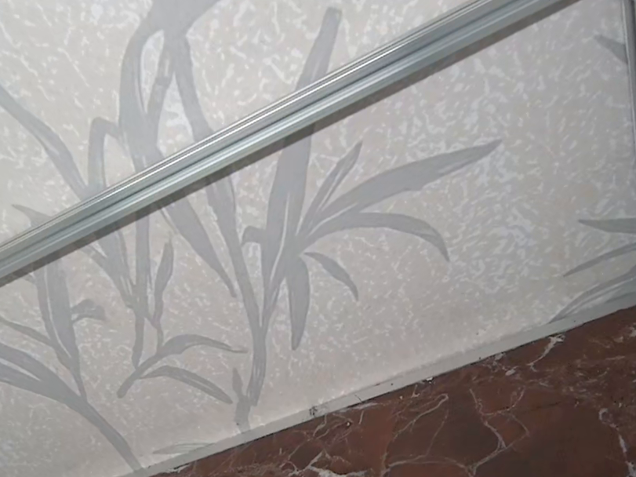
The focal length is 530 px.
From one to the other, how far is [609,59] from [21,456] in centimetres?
96.8

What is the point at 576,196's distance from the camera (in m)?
0.666

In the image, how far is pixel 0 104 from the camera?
58.1 centimetres

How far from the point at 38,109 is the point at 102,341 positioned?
30.5cm

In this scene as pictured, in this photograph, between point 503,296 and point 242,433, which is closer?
point 503,296

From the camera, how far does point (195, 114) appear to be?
600 millimetres

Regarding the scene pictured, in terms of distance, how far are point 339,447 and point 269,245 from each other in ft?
0.877

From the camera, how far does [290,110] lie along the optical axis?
1.840 ft

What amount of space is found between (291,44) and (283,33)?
13 mm

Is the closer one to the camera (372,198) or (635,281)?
(372,198)

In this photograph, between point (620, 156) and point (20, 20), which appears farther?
point (620, 156)

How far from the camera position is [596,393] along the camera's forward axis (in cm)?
60.5

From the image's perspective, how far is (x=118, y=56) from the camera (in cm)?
56.8

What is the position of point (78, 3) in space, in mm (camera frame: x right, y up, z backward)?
(-240, 216, -545)

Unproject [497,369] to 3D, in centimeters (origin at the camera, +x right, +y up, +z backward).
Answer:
(23.0, -16.3, -68.8)

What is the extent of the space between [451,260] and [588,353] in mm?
192

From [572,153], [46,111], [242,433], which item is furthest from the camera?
[242,433]

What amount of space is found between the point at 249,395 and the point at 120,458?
10.13 inches

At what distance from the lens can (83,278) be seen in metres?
0.681

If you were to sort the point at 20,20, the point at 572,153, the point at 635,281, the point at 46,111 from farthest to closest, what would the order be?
1. the point at 635,281
2. the point at 572,153
3. the point at 46,111
4. the point at 20,20

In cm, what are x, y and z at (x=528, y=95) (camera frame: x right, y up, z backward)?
(22.4, 14.0, -61.1)

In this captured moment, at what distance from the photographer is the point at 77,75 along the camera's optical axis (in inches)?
22.58

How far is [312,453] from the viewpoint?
69.6cm
